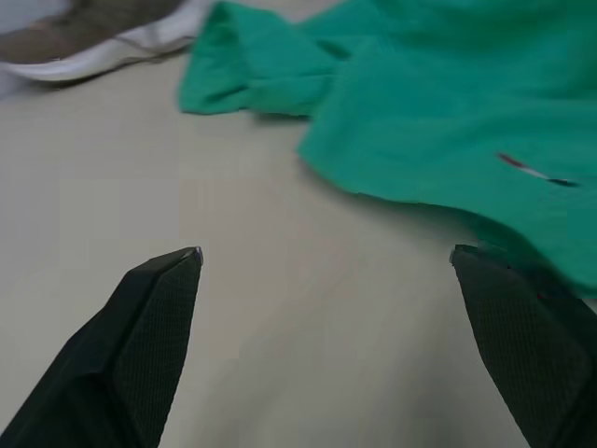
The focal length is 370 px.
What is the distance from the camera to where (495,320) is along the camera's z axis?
0.08 meters

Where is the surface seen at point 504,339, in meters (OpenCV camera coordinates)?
(0.043, 0.024, 0.076)

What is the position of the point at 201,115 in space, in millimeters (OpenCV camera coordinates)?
(-91, -104, 343)

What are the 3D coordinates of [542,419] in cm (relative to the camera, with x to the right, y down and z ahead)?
(4.4, 3.5, 6.5)

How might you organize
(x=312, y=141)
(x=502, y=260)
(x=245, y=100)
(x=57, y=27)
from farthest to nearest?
(x=57, y=27)
(x=245, y=100)
(x=312, y=141)
(x=502, y=260)

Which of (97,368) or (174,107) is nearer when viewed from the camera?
(97,368)

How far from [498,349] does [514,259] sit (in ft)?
0.07

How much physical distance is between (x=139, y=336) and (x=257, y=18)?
0.954ft

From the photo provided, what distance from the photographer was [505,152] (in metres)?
0.18

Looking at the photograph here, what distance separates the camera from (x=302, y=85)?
10.31 inches

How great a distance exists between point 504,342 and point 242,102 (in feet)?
0.95

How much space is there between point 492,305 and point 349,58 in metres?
0.23

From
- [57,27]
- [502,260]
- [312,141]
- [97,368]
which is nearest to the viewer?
[97,368]

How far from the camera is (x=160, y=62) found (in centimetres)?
48.5

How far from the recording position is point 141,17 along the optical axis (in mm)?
459

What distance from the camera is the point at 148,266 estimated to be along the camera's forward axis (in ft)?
0.27

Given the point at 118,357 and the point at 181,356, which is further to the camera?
the point at 181,356

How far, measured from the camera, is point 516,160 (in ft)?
0.57

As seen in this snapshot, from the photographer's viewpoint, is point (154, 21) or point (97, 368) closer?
point (97, 368)

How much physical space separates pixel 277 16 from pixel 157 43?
263 millimetres

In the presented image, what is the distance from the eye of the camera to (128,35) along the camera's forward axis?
46.7 cm

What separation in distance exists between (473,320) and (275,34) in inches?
10.43

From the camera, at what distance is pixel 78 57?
0.46 meters
